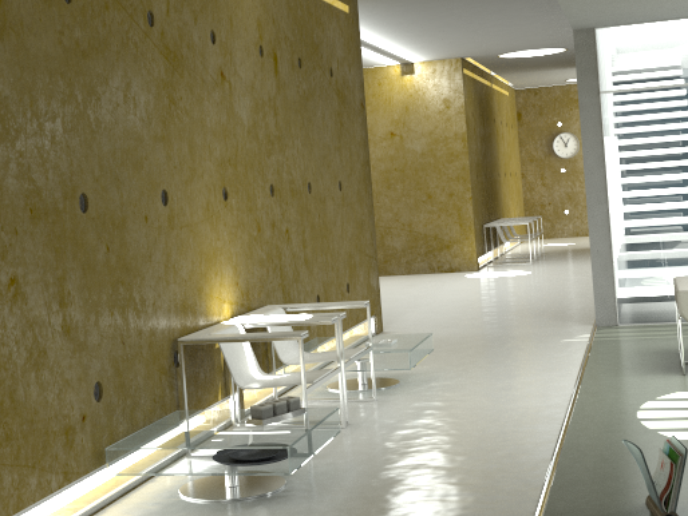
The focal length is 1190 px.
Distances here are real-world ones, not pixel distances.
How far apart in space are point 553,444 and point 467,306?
7069 mm

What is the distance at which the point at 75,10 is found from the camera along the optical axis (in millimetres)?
5586

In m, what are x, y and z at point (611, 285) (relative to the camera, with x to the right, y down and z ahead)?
(2.41, 0.24, 10.93)

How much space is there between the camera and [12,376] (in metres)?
4.87

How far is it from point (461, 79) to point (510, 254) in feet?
14.7

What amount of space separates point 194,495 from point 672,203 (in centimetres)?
640

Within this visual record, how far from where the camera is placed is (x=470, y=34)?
50.5 ft

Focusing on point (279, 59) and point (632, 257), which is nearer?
point (279, 59)

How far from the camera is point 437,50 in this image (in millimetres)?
16955

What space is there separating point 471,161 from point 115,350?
13.3 metres

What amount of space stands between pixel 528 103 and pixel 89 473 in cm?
2142

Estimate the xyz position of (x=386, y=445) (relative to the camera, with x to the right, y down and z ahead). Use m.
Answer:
(0.23, 1.03, 6.59)

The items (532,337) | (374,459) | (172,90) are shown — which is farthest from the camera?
(532,337)

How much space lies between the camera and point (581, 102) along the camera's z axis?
35.6ft

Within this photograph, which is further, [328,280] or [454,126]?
[454,126]

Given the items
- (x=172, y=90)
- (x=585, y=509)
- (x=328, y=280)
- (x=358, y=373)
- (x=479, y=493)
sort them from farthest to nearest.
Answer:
(x=328, y=280) → (x=358, y=373) → (x=172, y=90) → (x=479, y=493) → (x=585, y=509)

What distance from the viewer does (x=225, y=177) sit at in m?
7.53

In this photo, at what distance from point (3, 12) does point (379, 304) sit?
7102 mm

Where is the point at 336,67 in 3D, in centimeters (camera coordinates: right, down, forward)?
(-7, -170, 1054)

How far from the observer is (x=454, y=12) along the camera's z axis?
43.6ft

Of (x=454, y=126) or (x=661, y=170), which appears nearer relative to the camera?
(x=661, y=170)

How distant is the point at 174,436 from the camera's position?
571 cm

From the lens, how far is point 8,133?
4921mm
